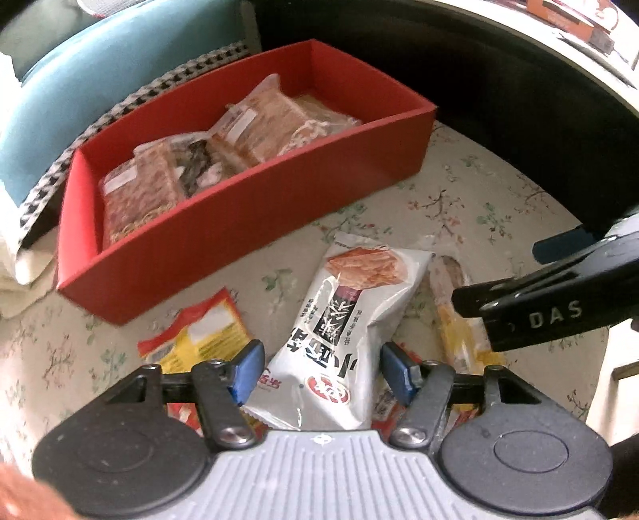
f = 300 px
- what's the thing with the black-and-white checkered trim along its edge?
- It looks like a blue cushion or padded seat back.
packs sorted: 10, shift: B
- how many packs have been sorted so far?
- 10 packs
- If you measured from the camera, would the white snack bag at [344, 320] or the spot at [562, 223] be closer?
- The white snack bag at [344, 320].
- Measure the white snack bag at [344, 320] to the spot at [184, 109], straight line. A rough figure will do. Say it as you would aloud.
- Twenty-seven centimetres.
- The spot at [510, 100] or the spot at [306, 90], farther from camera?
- The spot at [306, 90].
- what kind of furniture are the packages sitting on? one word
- Table
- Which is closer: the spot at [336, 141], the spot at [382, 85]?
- The spot at [336, 141].
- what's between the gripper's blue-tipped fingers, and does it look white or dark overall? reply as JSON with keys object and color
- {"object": "food packet", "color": "white"}
